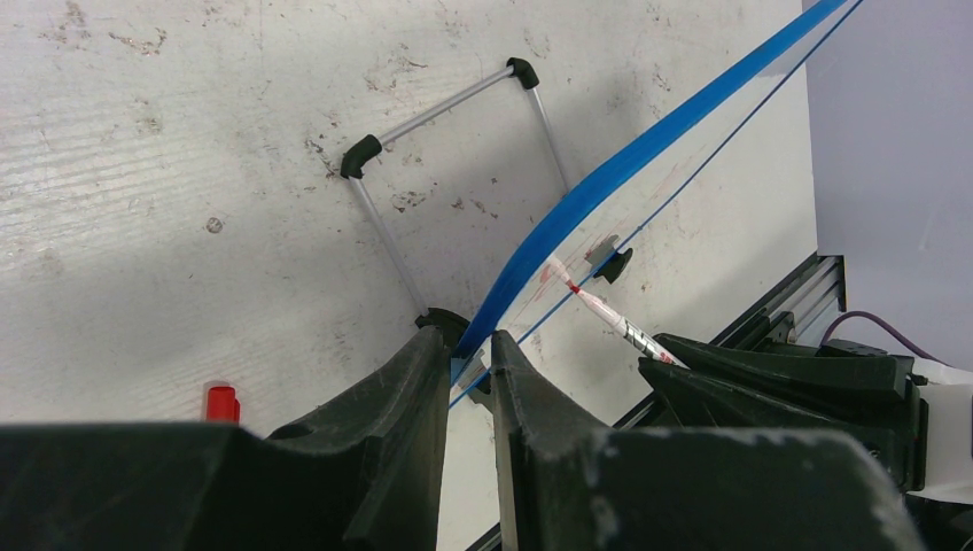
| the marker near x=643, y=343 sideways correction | Right 10 centimetres. |
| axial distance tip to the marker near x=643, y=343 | 8 centimetres. |
